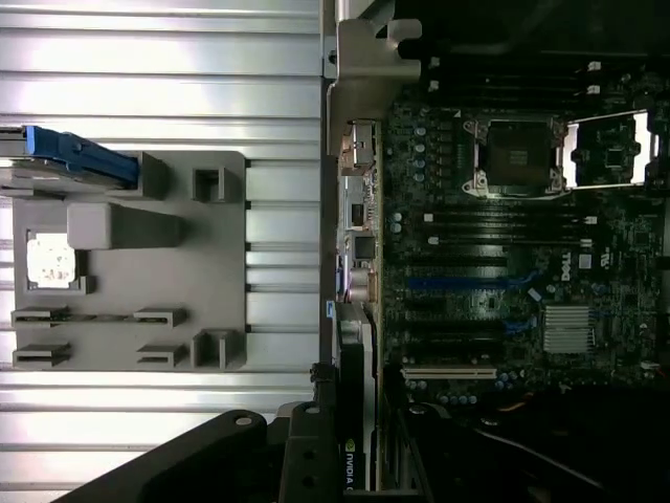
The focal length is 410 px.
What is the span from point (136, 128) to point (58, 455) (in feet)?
1.089

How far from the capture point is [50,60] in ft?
1.277

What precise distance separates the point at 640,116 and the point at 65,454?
0.607 meters

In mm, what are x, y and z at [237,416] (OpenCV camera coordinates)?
(-24, 40, 103)

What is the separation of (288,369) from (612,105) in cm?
39.4

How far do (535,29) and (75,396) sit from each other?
53.4cm

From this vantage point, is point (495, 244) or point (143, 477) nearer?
point (143, 477)

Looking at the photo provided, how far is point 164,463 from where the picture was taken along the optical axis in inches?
3.21

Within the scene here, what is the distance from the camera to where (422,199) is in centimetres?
37.7

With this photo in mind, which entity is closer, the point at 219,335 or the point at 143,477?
the point at 143,477

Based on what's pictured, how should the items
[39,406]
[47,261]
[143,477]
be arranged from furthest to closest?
[39,406], [47,261], [143,477]

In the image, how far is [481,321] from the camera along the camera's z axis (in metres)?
0.384

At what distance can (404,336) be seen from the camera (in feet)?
1.258

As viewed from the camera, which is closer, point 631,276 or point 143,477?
point 143,477

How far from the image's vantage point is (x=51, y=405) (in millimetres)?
404

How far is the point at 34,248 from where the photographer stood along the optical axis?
1.223 ft

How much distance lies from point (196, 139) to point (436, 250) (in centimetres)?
24.9

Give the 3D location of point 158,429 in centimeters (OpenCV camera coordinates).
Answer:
(-17.3, 17.0, 40.4)

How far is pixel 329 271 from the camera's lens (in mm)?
382

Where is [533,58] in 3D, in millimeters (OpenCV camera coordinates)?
(182, -181, 371)

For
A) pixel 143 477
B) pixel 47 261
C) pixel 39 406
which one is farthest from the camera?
pixel 39 406

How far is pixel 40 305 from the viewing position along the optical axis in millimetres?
390

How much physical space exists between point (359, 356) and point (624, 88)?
15.85 inches
